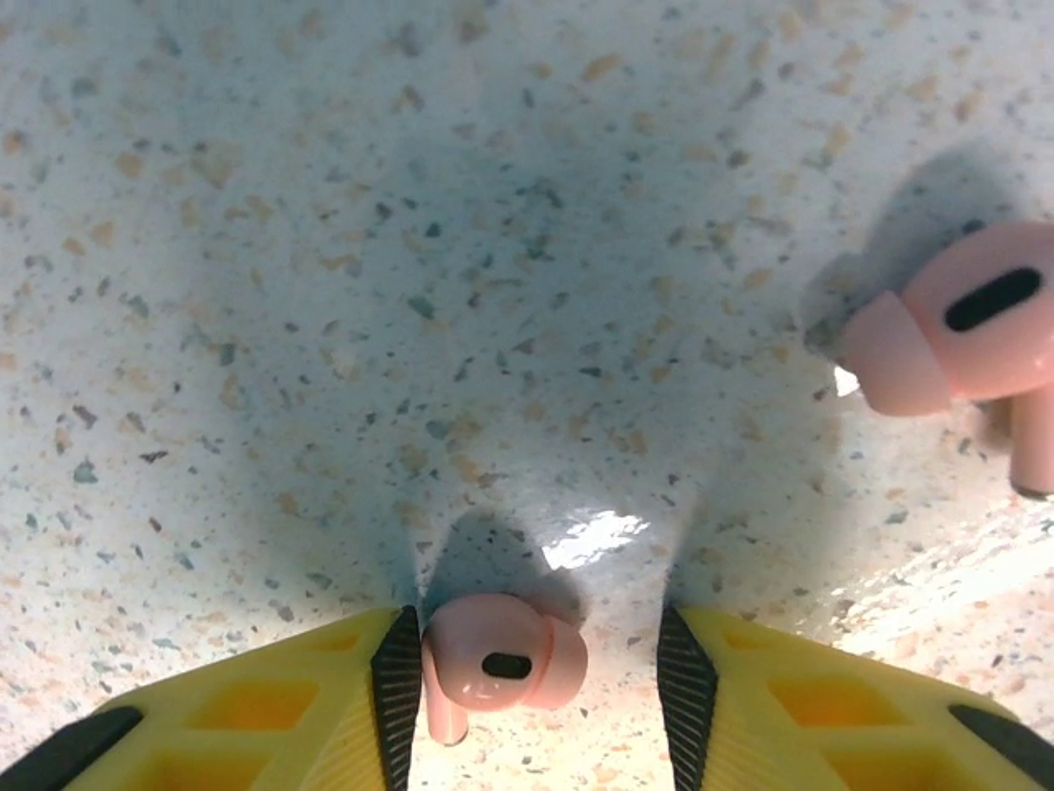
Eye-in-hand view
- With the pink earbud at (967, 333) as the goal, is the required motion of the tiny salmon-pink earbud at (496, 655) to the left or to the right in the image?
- right
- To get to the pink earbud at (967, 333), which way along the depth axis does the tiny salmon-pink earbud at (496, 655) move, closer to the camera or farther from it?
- closer
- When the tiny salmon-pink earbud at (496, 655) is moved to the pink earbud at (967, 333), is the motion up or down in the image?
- up
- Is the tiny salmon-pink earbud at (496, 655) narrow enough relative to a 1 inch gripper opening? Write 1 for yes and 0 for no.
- 1
